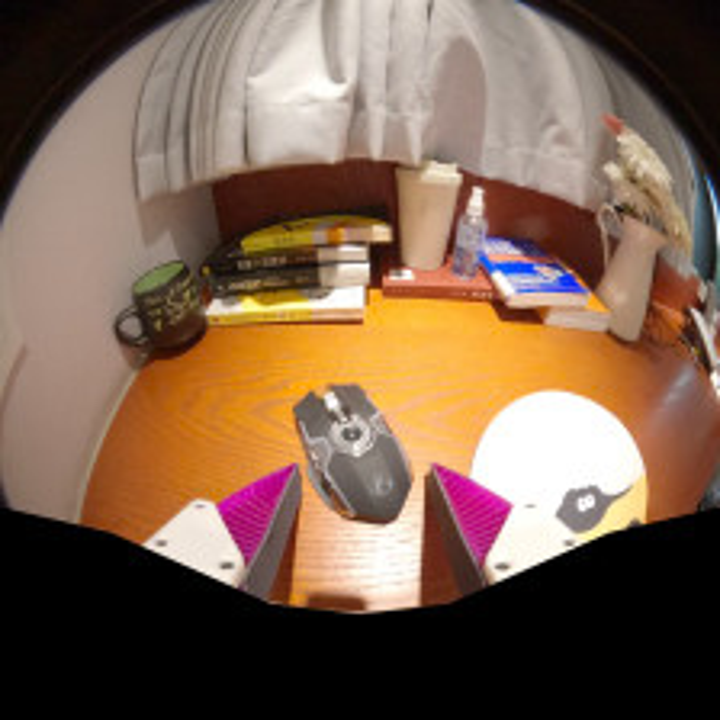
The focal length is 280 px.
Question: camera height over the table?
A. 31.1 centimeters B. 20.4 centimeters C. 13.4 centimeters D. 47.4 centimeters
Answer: B

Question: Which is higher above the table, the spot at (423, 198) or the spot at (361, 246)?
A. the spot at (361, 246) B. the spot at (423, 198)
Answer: B

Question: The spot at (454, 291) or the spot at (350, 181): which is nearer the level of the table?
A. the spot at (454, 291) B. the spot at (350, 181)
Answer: A

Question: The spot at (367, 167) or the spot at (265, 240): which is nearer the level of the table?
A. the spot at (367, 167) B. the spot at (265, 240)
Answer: B

